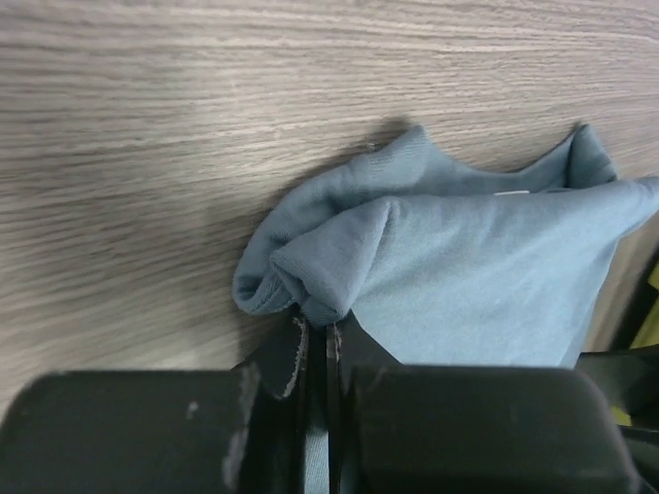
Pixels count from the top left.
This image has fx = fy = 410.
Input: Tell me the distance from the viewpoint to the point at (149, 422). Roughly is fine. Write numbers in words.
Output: three centimetres
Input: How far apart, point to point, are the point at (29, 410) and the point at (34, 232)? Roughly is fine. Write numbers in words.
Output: eight centimetres
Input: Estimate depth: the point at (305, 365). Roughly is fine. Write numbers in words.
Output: eight centimetres
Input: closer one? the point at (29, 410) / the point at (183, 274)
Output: the point at (29, 410)
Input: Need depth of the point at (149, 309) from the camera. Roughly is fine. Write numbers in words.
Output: twelve centimetres
